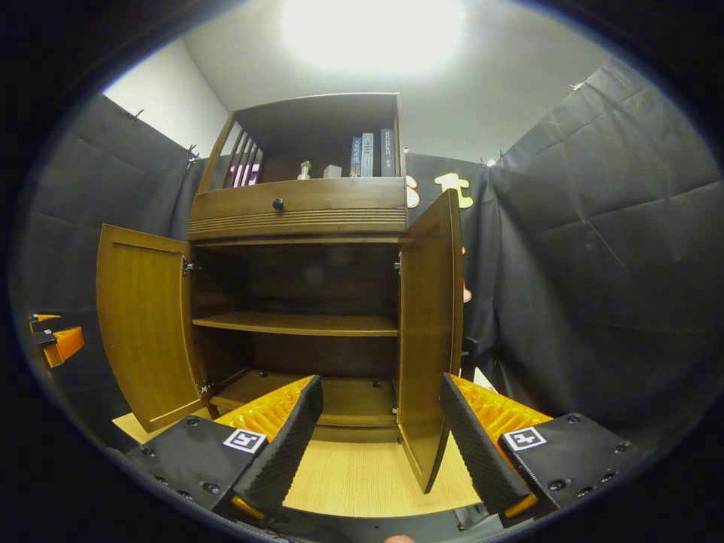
> Which of the spot at pixel (584,326) and the spot at pixel (522,435) is the camera farther from?
(1) the spot at pixel (584,326) (2) the spot at pixel (522,435)
1
> Determine the distance from the small dark round knob at (278,204) to the spot at pixel (584,326).
(1) 20.1 inches (2) 9.4 inches (3) 4.4 inches (4) 42.9 inches
4
> which of the spot at pixel (516,245) and the spot at pixel (200,246) does the camera see from farther away
(1) the spot at pixel (200,246) (2) the spot at pixel (516,245)
2
